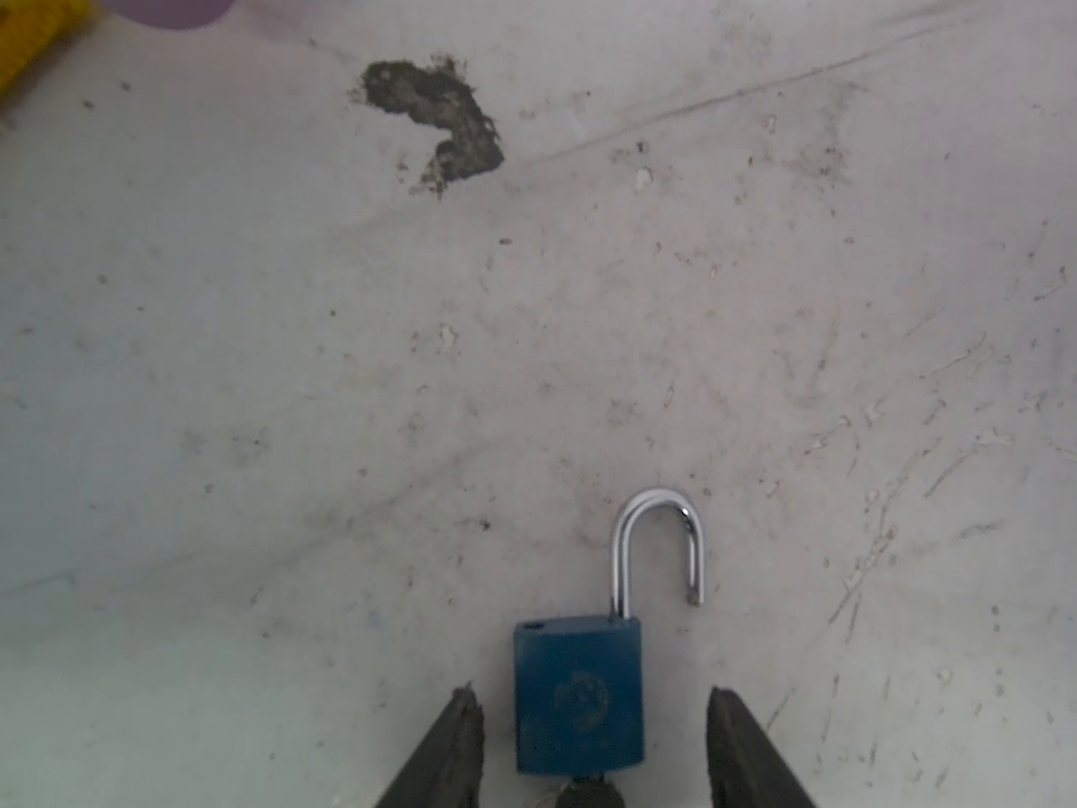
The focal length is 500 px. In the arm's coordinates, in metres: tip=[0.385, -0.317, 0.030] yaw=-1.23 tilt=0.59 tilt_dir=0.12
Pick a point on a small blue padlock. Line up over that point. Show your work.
Small blue padlock: at (577, 655)
Where the gripper would land: (597, 725)
Error right in the picture ≈ -0.004 m
Error up in the picture ≈ 0.013 m
Picture right, in the arm's axes = (cos(yaw), sin(yaw)) = (cos(-1.23), sin(-1.23)) = (0.334, -0.942)
Picture up, in the arm's axes = (-sin(yaw), cos(yaw)) = (0.942, 0.334)
Move = error right * picture right + error up * picture up = -0.004 * (0.334, -0.942) + 0.013 * (0.942, 0.334) = (0.011, 0.008) m
Goal = tip + move = (0.385, -0.317) + (0.011, 0.008) = (0.396, -0.309) m
Distance to move = sqrt(0.011^2 + 0.008^2) = 0.014 m
Lined up to begin with (within 0.02 m)? 0.014 < 0.02, so yes
